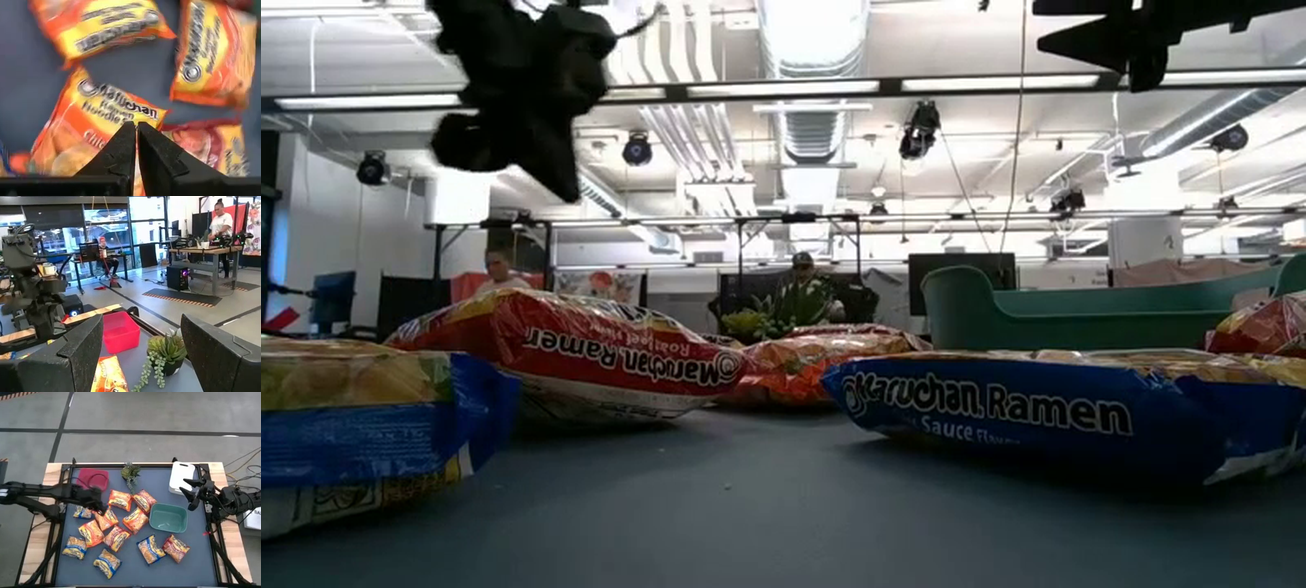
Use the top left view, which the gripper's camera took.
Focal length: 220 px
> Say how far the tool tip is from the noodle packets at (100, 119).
10.9 cm
